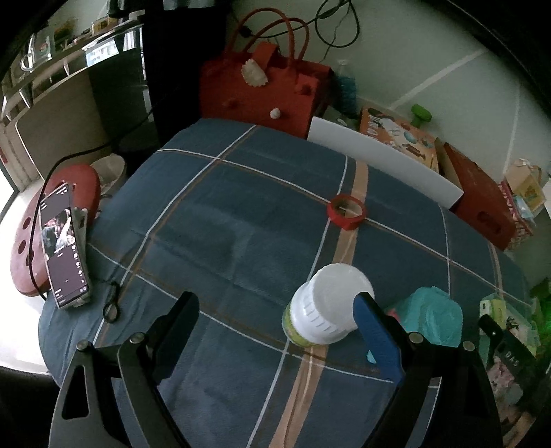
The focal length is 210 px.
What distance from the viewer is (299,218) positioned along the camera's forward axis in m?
0.281

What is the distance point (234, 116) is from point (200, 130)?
0.117 metres

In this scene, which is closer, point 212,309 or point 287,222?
point 212,309

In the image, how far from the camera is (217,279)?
0.742 feet

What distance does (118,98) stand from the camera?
0.398m

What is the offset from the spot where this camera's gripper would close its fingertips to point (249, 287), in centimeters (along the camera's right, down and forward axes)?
(-2.7, 2.0, 9.7)

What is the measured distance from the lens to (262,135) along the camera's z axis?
37.9cm

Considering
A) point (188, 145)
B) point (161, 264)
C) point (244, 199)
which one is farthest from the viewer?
point (188, 145)

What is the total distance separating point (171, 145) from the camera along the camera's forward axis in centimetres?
33.9

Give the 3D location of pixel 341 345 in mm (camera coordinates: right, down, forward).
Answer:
(73, 119, 204)

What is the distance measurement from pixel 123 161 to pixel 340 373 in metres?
0.779

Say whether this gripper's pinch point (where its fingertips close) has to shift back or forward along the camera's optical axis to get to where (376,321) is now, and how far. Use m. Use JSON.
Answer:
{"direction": "back", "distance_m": 0.050}

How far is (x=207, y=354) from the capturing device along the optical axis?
0.183m

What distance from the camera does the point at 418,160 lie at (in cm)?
40.4

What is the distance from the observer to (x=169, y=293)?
0.207 meters

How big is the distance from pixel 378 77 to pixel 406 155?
339mm

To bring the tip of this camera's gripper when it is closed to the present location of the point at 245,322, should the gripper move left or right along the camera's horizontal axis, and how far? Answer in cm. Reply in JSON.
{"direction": "left", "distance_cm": 3.0}

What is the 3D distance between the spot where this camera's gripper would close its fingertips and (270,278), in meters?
0.105

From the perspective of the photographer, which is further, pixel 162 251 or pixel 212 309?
pixel 162 251

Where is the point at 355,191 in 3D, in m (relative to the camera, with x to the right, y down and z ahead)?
(0.133, -0.075, 0.326)

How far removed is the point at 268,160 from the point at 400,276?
27.3cm

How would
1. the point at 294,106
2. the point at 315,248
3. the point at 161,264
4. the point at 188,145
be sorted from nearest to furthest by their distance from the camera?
the point at 161,264 < the point at 315,248 < the point at 188,145 < the point at 294,106

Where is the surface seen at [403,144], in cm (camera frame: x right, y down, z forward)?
(32.1, -23.1, 41.8)

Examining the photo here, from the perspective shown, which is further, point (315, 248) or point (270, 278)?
point (315, 248)

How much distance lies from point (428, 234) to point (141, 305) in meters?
0.443

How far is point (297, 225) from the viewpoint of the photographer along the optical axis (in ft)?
0.901

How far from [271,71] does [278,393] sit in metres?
0.533
